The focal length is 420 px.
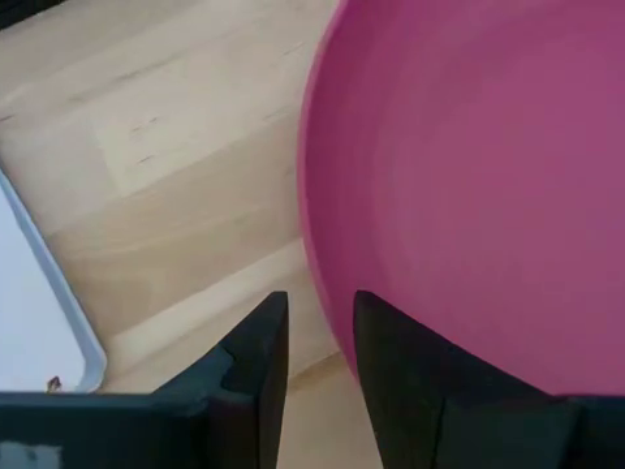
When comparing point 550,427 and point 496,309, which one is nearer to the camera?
point 550,427

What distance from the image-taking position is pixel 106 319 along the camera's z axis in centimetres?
16.5

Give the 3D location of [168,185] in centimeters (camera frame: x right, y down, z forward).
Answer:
(-6.3, -2.1, 18.0)

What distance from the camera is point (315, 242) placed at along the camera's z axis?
5.69 inches

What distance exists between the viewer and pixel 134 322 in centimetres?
16.6

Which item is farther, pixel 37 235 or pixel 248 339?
pixel 37 235

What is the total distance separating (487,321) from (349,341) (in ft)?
0.192

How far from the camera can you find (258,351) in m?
0.071

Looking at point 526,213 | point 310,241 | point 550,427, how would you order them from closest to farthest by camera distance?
1. point 550,427
2. point 310,241
3. point 526,213

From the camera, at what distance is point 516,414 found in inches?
1.77

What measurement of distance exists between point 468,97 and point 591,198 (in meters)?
0.063

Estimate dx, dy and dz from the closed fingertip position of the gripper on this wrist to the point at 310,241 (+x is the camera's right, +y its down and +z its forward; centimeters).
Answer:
(-0.2, -1.8, 3.2)

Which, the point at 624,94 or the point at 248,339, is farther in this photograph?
the point at 624,94

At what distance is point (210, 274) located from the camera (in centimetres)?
17.2

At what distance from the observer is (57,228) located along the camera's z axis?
17.3 centimetres

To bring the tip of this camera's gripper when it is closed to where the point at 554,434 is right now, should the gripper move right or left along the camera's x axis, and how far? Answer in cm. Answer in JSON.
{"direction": "right", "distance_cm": 2.1}

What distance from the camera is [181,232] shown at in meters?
0.176

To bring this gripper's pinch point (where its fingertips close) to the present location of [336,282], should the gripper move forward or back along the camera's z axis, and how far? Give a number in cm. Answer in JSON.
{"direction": "forward", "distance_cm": 3.8}

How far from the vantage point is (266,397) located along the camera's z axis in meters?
0.064

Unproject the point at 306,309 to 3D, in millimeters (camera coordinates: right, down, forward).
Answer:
(-3, 30, 170)

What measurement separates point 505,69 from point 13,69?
0.225 metres

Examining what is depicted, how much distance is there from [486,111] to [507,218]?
0.150ft

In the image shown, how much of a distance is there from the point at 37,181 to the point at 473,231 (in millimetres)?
187

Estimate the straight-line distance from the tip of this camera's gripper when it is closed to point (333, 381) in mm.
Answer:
66

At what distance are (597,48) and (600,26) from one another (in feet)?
0.033

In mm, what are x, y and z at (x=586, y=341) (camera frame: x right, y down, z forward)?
(99, 39, 161)

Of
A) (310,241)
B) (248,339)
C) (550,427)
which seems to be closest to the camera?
(550,427)
